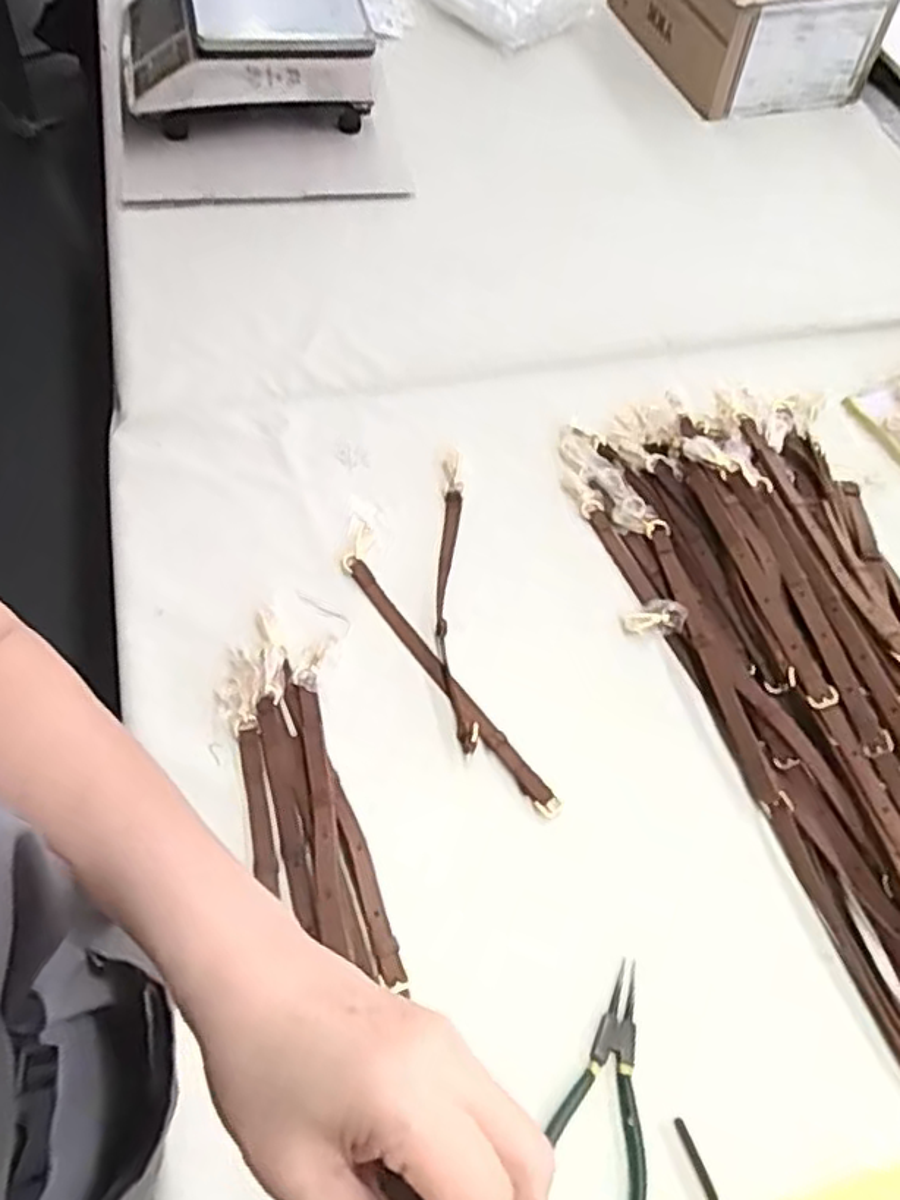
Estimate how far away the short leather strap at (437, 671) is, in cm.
77.4
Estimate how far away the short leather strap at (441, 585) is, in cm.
81.4
